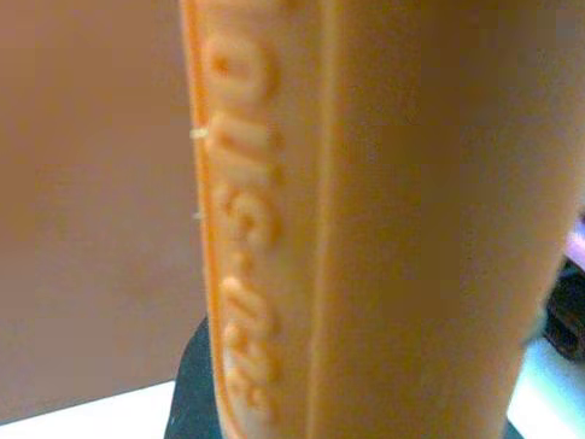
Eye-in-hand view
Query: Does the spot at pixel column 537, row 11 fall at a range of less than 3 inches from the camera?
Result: yes
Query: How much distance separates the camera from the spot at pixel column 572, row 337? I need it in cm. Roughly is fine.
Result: roughly 96 centimeters
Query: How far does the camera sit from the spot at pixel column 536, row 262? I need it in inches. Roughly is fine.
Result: roughly 2 inches
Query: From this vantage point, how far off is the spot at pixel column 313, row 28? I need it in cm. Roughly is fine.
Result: roughly 5 centimeters
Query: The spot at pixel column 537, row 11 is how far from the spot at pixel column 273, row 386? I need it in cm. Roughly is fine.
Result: roughly 5 centimeters
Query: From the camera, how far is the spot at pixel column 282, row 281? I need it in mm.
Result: roughly 59 millimeters
